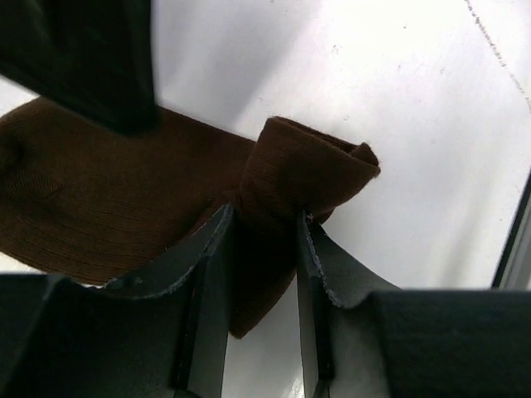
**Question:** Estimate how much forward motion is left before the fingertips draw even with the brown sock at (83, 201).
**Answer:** 0.7 cm

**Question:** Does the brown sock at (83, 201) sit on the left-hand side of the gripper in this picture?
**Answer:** yes

